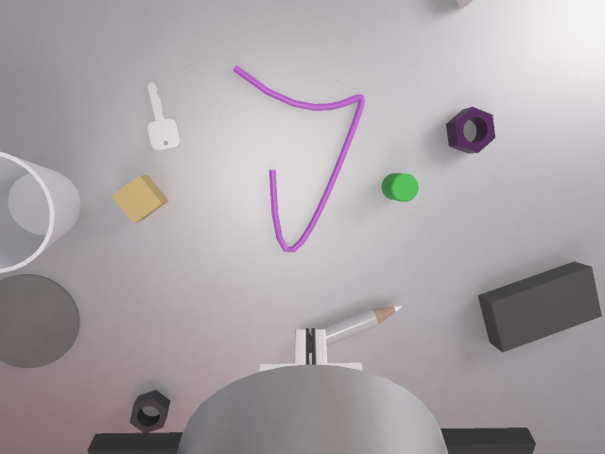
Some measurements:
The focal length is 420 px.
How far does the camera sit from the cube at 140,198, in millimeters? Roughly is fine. I'd say 371mm.
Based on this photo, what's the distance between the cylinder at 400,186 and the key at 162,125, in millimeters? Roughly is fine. Just about 226mm.
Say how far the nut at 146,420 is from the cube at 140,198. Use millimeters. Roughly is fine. My estimate is 222mm.
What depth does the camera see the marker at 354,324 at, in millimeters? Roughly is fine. Estimated at 421mm.
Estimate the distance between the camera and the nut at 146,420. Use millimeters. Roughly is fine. Approximately 422mm.
